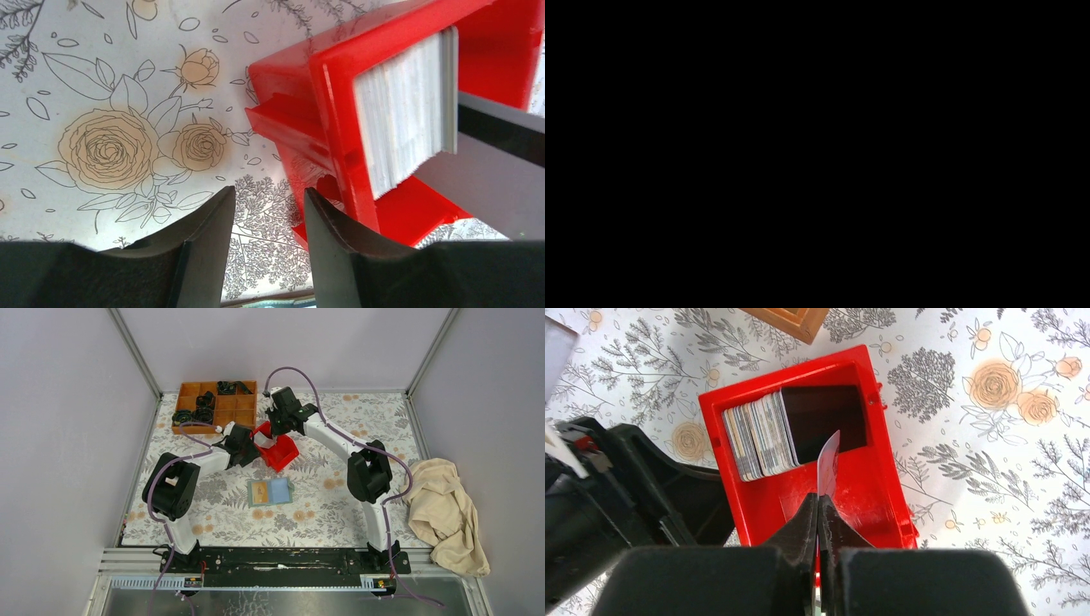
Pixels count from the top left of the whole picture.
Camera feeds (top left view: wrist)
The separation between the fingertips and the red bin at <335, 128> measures 0.075 m.
